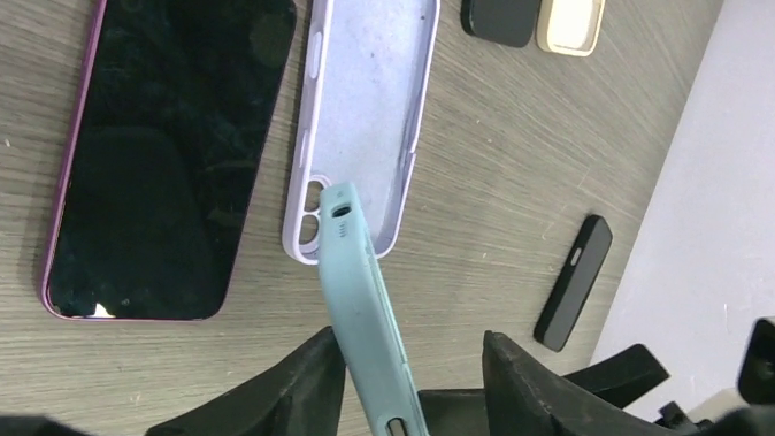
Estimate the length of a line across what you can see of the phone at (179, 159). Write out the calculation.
Actual size ≈ 6.9 cm
Edges: (69, 136), (255, 175)
Size in the image = sqrt((255 - 69)^2 + (175 - 136)^2) = 190 px
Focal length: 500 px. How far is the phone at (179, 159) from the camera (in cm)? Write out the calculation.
Depth = focal length * actual size / size in the image = 500 * 6.9 / 190 = 18.2 cm
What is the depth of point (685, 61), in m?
0.611
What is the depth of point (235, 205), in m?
0.216
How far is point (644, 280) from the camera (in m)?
0.704
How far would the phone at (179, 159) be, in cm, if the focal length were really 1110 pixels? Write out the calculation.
Depth = focal length * actual size / size in the image = 1110 * 6.9 / 190 = 40.3 cm
